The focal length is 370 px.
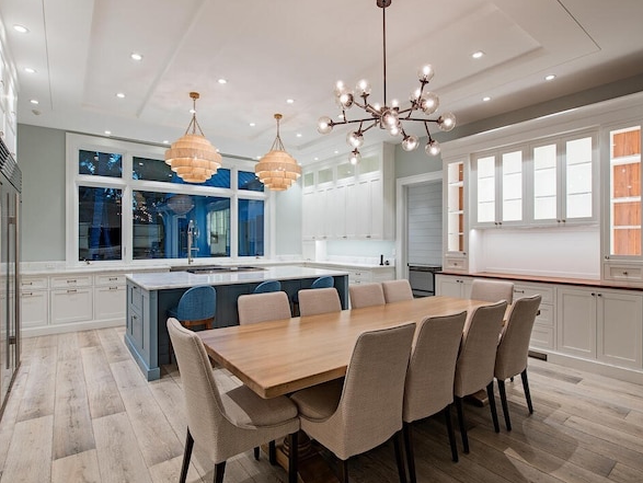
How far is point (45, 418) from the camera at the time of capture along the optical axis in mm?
2706

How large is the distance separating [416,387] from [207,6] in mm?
3005

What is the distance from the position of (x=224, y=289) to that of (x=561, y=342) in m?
3.71

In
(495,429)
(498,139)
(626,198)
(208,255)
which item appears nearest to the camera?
(495,429)

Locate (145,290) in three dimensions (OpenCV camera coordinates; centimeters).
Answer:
(-177, 49, 363)

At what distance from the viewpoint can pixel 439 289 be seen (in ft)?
16.7

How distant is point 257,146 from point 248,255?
233 centimetres

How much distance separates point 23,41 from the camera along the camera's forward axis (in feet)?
10.2

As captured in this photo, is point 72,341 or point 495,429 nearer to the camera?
point 495,429

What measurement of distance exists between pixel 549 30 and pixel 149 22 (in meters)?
3.22

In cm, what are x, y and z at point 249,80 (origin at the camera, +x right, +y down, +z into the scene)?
(-81, -179, 405)

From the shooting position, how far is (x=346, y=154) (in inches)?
272

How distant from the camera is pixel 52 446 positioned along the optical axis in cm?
235

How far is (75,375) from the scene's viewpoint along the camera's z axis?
11.7 ft

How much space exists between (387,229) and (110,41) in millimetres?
4532

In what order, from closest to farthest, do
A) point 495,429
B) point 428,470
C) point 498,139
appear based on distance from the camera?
point 428,470
point 495,429
point 498,139

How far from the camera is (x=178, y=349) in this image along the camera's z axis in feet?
5.64

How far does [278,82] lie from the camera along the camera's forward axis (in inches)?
161

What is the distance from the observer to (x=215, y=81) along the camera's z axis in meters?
4.08

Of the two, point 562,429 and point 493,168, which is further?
point 493,168

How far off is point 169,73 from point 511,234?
15.0ft

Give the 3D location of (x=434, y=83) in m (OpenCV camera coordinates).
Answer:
(1.25, -1.75, 4.11)
